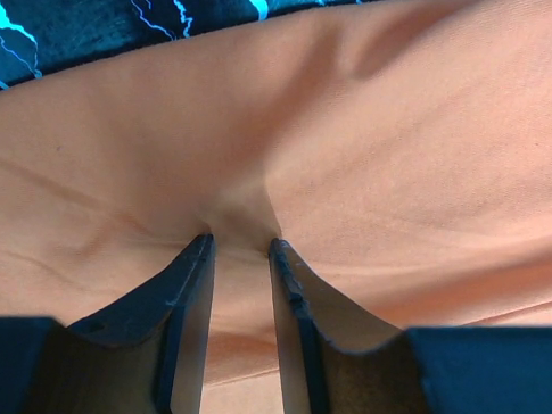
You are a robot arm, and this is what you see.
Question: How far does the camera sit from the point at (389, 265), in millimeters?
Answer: I'd say 163 millimeters.

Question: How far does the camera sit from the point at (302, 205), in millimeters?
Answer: I'd say 146 millimeters.

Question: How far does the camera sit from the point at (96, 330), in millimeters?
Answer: I'd say 70 millimeters.

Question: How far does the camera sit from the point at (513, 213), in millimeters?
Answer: I'd say 156 millimeters.

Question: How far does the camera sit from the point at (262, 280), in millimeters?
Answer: I'd say 161 millimeters.

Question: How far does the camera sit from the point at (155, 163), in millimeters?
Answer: I'd say 134 millimeters.

